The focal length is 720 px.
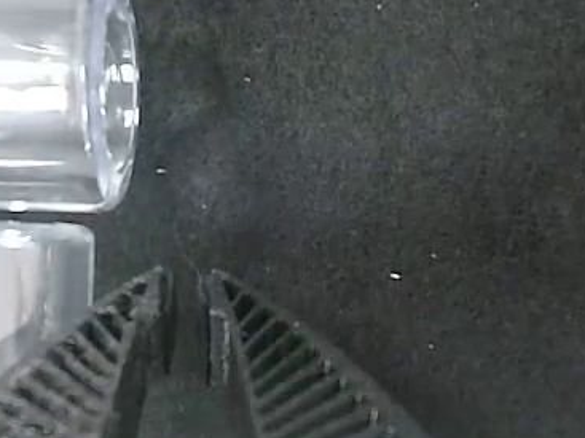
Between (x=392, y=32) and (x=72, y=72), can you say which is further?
(x=392, y=32)

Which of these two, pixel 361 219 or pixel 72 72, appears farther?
pixel 361 219

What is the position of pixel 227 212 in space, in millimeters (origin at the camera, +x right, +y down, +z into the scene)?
(-13, -1, 147)

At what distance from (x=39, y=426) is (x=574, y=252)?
107 millimetres

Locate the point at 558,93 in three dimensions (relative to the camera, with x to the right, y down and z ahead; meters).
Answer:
(0.052, -0.025, 0.148)

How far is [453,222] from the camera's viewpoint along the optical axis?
0.488ft

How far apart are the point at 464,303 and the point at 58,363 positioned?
8.2 centimetres

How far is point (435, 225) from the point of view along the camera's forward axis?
149 millimetres

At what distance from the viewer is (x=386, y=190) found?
0.15 meters

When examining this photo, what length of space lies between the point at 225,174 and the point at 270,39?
29 mm

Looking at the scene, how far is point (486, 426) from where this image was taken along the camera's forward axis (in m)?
0.15

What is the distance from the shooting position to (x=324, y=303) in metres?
0.15

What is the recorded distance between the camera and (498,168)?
0.15m

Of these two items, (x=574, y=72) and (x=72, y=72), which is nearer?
(x=72, y=72)

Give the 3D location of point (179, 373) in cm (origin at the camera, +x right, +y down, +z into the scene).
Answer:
(-2.3, 3.2, 14.9)

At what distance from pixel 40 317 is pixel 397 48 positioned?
0.09 m

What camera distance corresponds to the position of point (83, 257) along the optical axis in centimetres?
14.1

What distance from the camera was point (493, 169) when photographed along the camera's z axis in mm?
149

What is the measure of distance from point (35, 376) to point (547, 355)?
0.10 m

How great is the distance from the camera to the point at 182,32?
0.480ft
